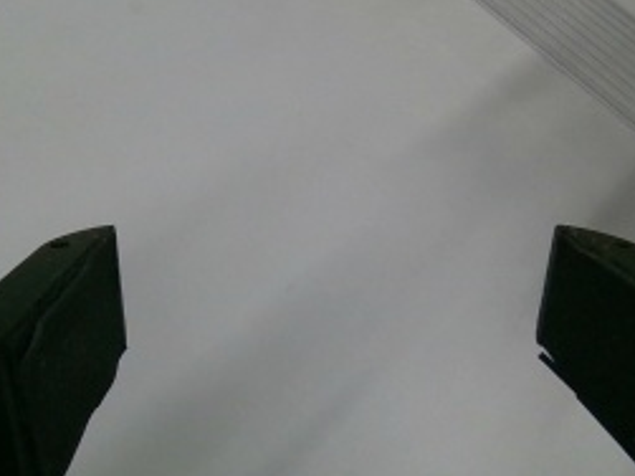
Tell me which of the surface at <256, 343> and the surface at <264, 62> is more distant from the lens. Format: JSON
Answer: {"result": "surface at <264, 62>"}
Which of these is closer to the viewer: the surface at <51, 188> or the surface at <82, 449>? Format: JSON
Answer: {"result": "surface at <82, 449>"}
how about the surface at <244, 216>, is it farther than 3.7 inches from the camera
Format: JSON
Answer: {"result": true}
